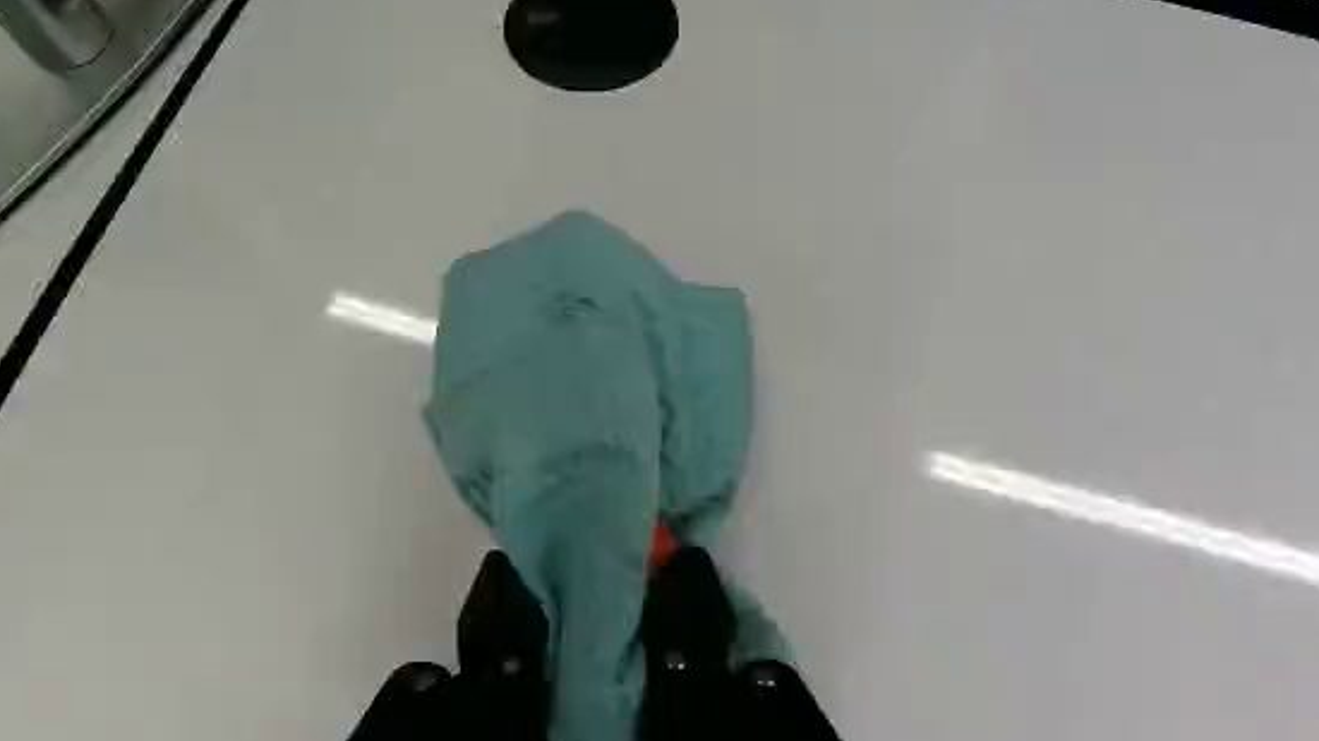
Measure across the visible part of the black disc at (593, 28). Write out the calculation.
True span ≈ 8.5 cm
Endpoints: (504, 28), (677, 28)
Apparent span = 677 - 504 = 173 px
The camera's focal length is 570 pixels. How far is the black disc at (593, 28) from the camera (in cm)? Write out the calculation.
Depth = focal length × true span / apparent span = 570 × 8.5 / 173 = 28.0 cm
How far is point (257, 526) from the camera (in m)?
0.20
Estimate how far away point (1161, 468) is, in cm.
20.5
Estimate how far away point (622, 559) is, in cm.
12.6
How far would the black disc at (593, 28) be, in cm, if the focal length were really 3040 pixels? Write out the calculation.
Depth = focal length × true span / apparent span = 3040 × 8.5 / 173 = 149.4 cm
